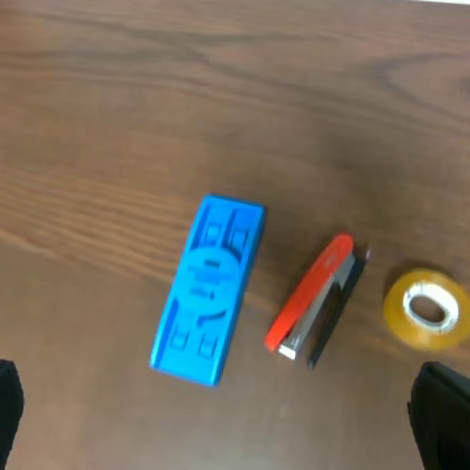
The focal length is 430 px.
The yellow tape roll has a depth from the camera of 0.288 m.
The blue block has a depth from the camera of 0.315 m.
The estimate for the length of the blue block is 0.145 m.
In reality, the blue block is 0.054 m wide.
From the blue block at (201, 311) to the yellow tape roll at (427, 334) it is 0.158 m.
